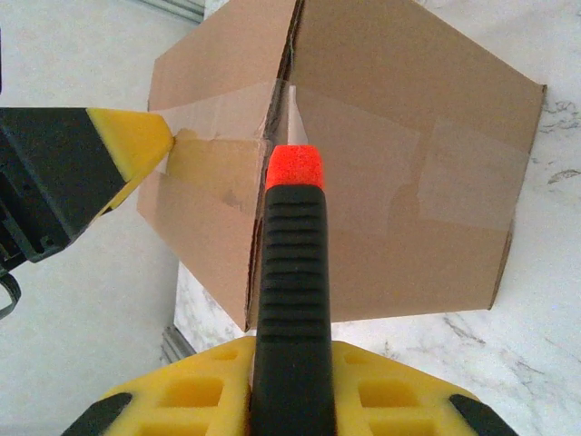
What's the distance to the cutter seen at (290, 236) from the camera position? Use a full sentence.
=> Seen from the camera, the cutter seen at (290, 236) lies at a depth of 0.075 m.
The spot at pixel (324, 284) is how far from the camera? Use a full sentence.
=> Looking through the camera, the spot at pixel (324, 284) is about 0.072 m away.
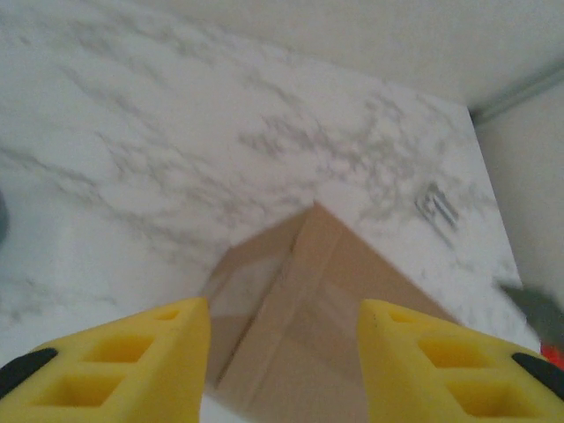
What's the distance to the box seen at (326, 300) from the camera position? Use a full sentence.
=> Seen from the camera, the box seen at (326, 300) lies at a depth of 0.215 m.
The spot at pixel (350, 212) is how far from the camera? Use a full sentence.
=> Looking through the camera, the spot at pixel (350, 212) is about 0.480 m away.
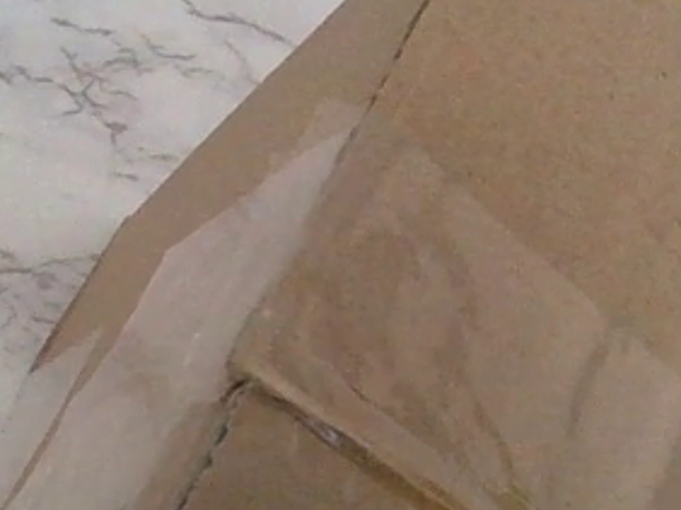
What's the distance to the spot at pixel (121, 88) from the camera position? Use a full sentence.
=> Seen from the camera, the spot at pixel (121, 88) lies at a depth of 0.251 m.
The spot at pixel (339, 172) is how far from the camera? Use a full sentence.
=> Looking through the camera, the spot at pixel (339, 172) is about 0.080 m away.
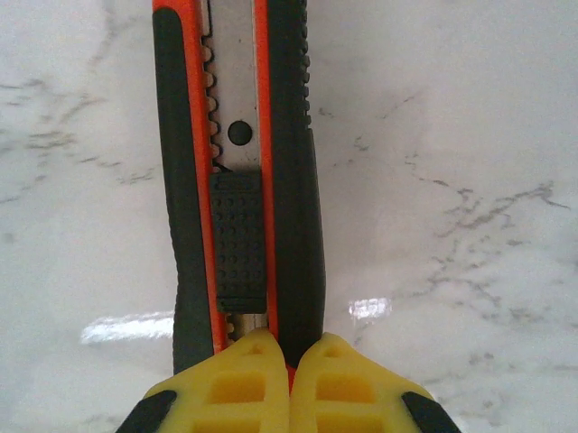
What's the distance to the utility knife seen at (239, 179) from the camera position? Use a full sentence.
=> Seen from the camera, the utility knife seen at (239, 179) lies at a depth of 0.082 m.
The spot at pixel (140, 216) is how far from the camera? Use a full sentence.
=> Looking through the camera, the spot at pixel (140, 216) is about 0.112 m away.
